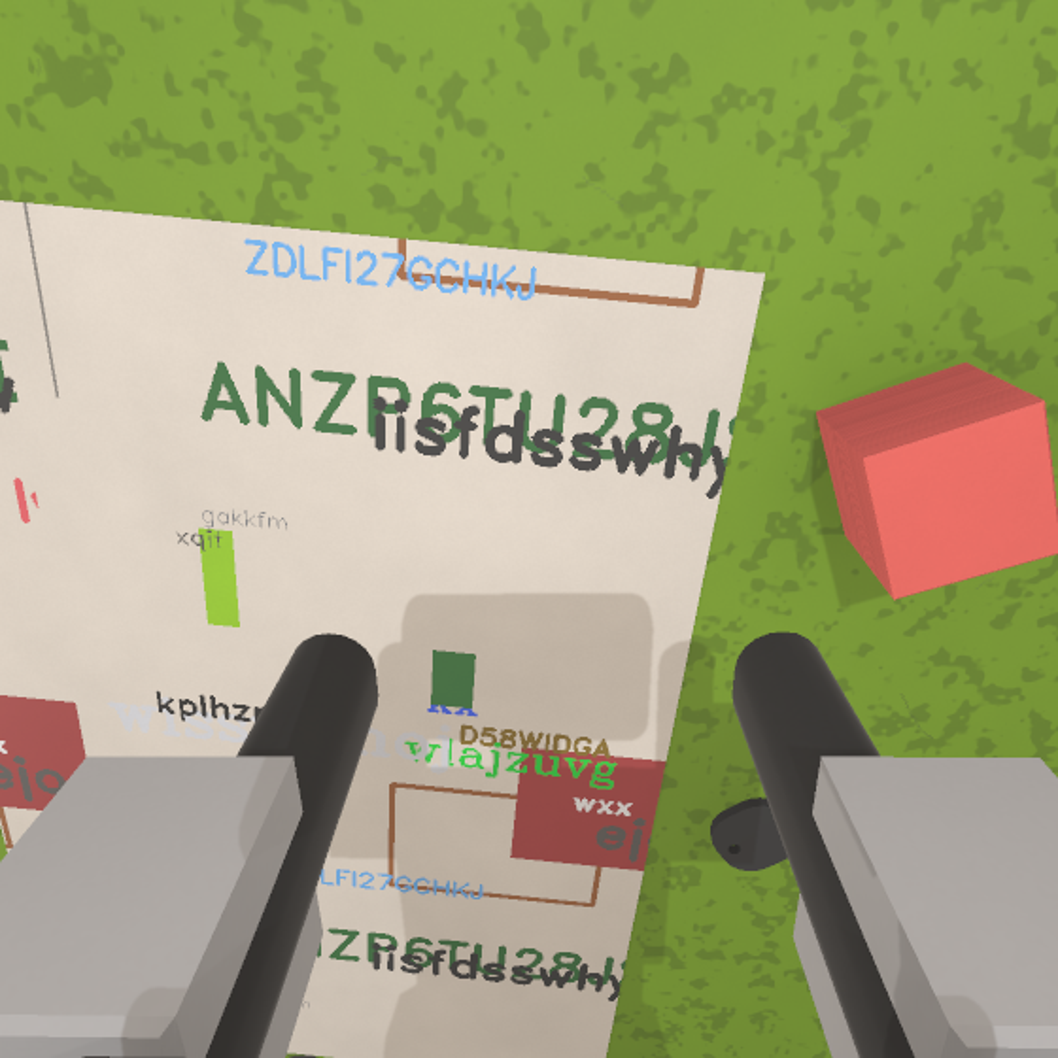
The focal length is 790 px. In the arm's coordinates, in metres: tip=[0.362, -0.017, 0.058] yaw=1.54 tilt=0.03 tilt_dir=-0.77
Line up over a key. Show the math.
Key: at (749, 836)
Spot straight below the gripper: (559, 488)
Error right in the picture ≈ 0.057 m
Error up in the picture ≈ -0.112 m
Picture right, in the arm's axes = (cos(yaw), sin(yaw)) = (cos(1.54), sin(1.54)) = (0.031, 1.000)
Picture up, in the arm's axes = (-sin(yaw), cos(yaw)) = (-1.000, 0.031)
Move = error right × picture right + error up × picture up = 0.057 × (0.031, 1.000) + (-0.112) × (-1.000, 0.031) = (0.114, 0.054) m
New position = tip + move = (0.362, -0.017) + (0.114, 0.054) = (0.476, 0.037) m
Length of the move = √(0.114² + 0.054²) = 0.126 m
Already lined up (within 0.02 m)? 0.126 ≥ 0.02, so no
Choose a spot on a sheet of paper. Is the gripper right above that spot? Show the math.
Sheet of paper: at (393, 518)
Spot straight below the gripper: (559, 488)
Error right in the picture ≈ -0.043 m
Error up in the picture ≈ -0.008 m
Picture right, in the arm's axes = (cos(yaw), sin(yaw)) = (cos(1.54), sin(1.54)) = (0.031, 1.000)
Picture up, in the arm's axes = (-sin(yaw), cos(yaw)) = (-1.000, 0.031)
Move = error right × picture right + error up × picture up = -0.043 × (0.031, 1.000) + (-0.008) × (-1.000, 0.031) = (0.007, -0.043) m
New position = tip + move = (0.362, -0.017) + (0.007, -0.043) = (0.369, -0.060) m
Length of the move = √(0.007² + (-0.043)²) = 0.044 m
Lined up (within 0.02 m)? 0.044 ≥ 0.02, so no
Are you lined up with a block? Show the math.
Block: at (943, 478)
Spot straight below the gripper: (559, 488)
Error right in the picture ≈ 0.078 m
Error up in the picture ≈ 0.015 m
Picture right, in the arm's axes = (cos(yaw), sin(yaw)) = (cos(1.54), sin(1.54)) = (0.031, 1.000)
Picture up, in the arm's axes = (-sin(yaw), cos(yaw)) = (-1.000, 0.031)
Move = error right × picture right + error up × picture up = 0.078 × (0.031, 1.000) + 0.015 × (-1.000, 0.031) = (-0.013, 0.078) m
New position = tip + move = (0.362, -0.017) + (-0.013, 0.078) = (0.349, 0.061) m
Length of the move = √((-0.013)² + 0.078²) = 0.079 m
Lined up (within 0.02 m)? 0.079 ≥ 0.02, so no
